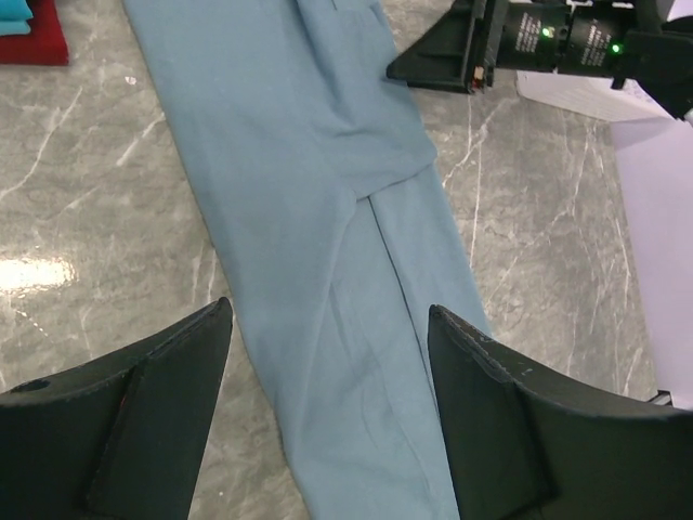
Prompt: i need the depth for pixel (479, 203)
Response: About 51.3 cm

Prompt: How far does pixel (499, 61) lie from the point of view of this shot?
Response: About 38.7 cm

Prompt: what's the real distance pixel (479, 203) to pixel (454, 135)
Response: About 8.6 cm

